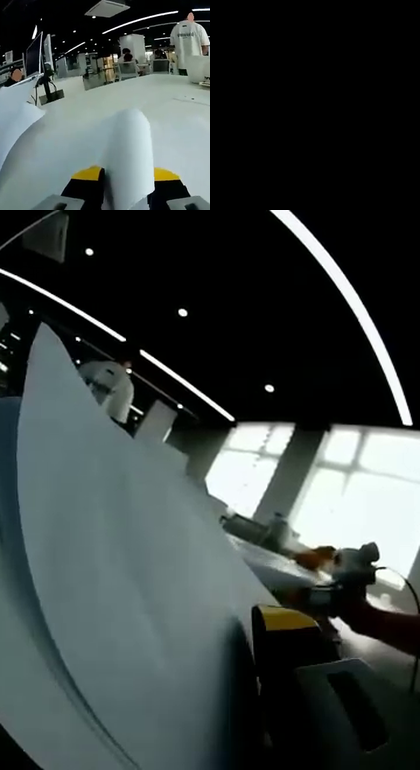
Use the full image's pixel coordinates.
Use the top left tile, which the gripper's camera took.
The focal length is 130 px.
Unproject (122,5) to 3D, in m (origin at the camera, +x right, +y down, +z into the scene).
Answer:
(0.319, -2.547, 2.417)

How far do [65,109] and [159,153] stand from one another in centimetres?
33.4

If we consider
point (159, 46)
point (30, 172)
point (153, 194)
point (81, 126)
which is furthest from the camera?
point (159, 46)

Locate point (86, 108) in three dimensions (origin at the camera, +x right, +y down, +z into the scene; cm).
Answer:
(-5.8, 1.0, 37.8)

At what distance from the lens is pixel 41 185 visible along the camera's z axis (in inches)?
4.68

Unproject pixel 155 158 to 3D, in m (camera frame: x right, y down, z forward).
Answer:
(0.063, 0.068, 0.139)

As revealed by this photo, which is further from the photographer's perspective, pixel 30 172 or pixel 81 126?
pixel 81 126

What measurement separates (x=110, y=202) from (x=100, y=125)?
0.610 feet

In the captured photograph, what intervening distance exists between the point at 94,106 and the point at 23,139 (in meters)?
0.227

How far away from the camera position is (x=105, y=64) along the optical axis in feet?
17.338

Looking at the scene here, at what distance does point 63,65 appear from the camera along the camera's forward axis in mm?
3659

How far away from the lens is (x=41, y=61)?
59.9cm

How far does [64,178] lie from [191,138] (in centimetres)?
19.4

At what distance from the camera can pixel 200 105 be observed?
26.0 centimetres

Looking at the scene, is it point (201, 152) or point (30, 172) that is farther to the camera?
point (30, 172)

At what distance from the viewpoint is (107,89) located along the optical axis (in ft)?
2.019

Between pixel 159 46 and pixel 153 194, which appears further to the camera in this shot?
pixel 159 46

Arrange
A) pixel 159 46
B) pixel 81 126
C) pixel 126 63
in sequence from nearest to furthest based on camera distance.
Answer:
pixel 81 126, pixel 126 63, pixel 159 46

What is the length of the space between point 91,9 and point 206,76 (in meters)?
3.235

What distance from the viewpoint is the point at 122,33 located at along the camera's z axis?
17.267 feet

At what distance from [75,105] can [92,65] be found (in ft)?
16.900

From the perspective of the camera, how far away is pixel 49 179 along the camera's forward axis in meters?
0.130

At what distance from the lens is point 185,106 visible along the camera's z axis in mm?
274
